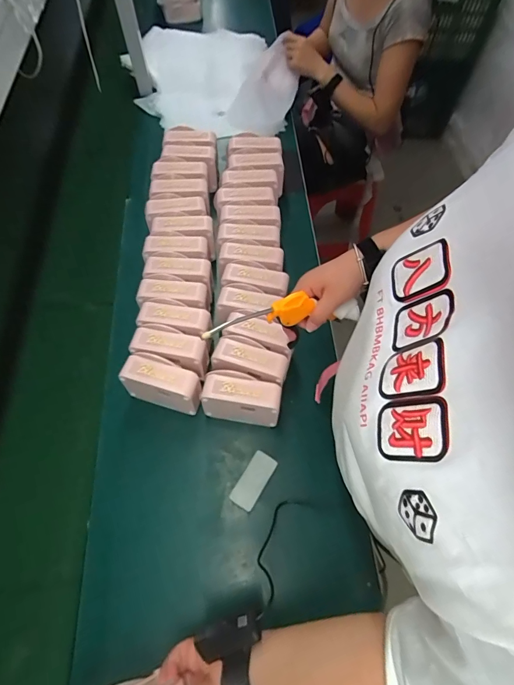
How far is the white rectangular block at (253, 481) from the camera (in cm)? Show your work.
Endpoints: (269, 455), (237, 506)
Physical span ~ 9.9 cm
Apparent span = sqrt((269 - 237)**2 + (506 - 455)**2) = 60 px
Focal length ~ 380 px
Depth = focal length * physical span / apparent span = 380 * 9.9 / 60 = 62.7 cm
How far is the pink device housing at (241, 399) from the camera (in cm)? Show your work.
Endpoints: (201, 392), (280, 405)
Physical span ~ 13.6 cm
Apparent span = sqrt((280 - 201)**2 + (405 - 392)**2) = 80 px
Depth = focal length * physical span / apparent span = 380 * 13.6 / 80 = 64.6 cm
